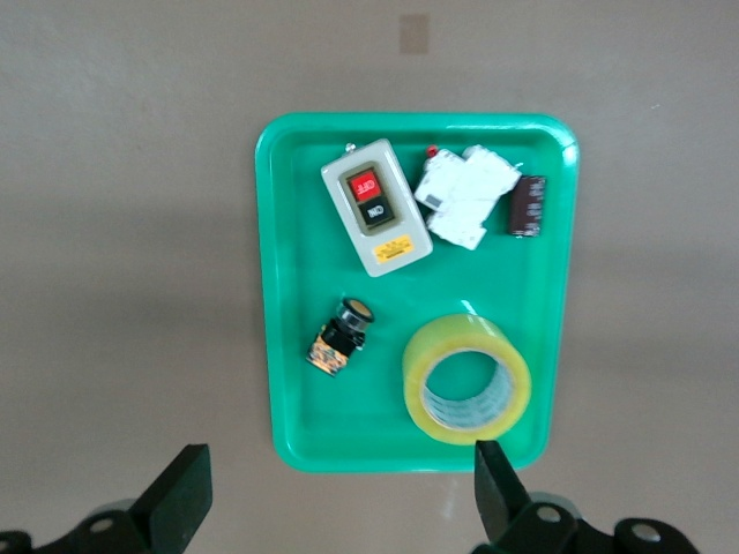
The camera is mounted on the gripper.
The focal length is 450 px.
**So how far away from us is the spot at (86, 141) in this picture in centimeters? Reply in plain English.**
The picture puts the spot at (86, 141) at a depth of 38.1cm.

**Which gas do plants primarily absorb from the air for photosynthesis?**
Carbon dioxide

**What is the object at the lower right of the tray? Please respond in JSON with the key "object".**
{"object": "roll of tape"}

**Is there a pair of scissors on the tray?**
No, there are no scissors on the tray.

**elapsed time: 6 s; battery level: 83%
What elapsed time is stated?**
6 seconds

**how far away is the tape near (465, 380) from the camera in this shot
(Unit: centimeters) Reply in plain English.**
The tape near (465, 380) is at a depth of 44.4cm.

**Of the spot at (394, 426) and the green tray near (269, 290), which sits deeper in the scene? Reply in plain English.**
Seen from the camera, of the spot at (394, 426) and the green tray near (269, 290) the further one is the spot at (394, 426).

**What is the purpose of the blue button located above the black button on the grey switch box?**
The upper button is red, not blue.

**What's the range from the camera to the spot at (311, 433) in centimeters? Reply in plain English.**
The range from the camera to the spot at (311, 433) is 45.1cm.

